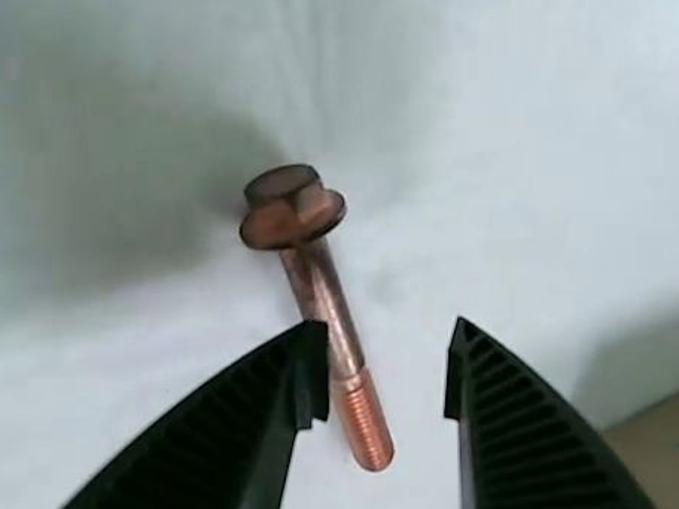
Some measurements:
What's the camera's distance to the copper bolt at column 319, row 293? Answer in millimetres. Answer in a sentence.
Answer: Looking through the camera, the copper bolt at column 319, row 293 is about 148 mm away.
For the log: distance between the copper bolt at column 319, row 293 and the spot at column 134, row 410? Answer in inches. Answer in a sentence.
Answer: The real-world distance between the copper bolt at column 319, row 293 and the spot at column 134, row 410 is approximately 1.7 in.
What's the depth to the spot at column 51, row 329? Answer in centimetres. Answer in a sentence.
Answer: Measured from the camera, the spot at column 51, row 329 is 12.2 cm away.
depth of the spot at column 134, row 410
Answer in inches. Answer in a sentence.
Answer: Along the camera's viewing axis, the spot at column 134, row 410 is 5.2 in out.
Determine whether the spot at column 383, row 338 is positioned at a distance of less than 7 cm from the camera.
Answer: No
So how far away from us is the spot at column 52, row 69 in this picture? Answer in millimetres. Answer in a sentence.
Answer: Seen from the camera, the spot at column 52, row 69 lies at a depth of 116 mm.
